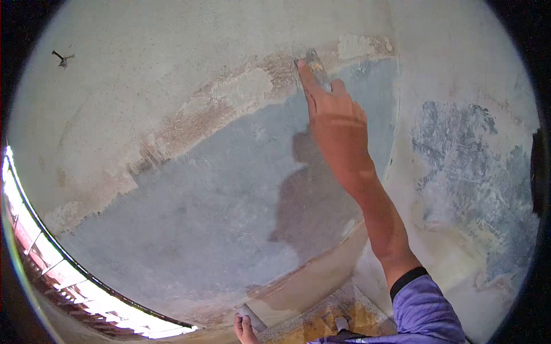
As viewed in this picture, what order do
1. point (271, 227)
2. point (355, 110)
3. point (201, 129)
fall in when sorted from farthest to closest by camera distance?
point (271, 227) > point (201, 129) > point (355, 110)

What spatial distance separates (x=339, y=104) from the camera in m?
0.190

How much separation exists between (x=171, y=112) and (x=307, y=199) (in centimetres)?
32.2

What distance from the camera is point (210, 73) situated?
7.47 inches

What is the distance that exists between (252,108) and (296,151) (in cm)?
11.8

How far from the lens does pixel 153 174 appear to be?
0.209 meters

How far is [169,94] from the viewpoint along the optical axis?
175 millimetres

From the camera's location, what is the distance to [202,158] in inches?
9.46

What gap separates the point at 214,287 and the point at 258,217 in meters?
0.277

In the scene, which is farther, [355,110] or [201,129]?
[201,129]

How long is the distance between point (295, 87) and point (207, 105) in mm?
138

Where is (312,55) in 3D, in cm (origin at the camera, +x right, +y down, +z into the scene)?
(5.5, -17.7, 21.8)

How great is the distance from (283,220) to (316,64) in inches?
12.60

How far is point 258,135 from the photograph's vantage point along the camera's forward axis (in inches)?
10.55

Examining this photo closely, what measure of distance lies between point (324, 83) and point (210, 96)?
161 millimetres

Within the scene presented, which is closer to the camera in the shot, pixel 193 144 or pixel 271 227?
pixel 193 144

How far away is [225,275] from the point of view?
0.391m

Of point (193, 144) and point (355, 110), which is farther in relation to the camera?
point (193, 144)

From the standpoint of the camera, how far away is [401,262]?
9.06 inches

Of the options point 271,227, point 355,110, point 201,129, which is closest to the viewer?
point 355,110

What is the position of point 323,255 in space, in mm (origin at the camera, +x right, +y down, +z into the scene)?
(191, 329, 633)

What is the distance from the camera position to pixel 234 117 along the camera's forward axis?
0.769 feet

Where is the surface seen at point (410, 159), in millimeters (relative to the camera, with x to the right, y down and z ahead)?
(469, -48, 481)
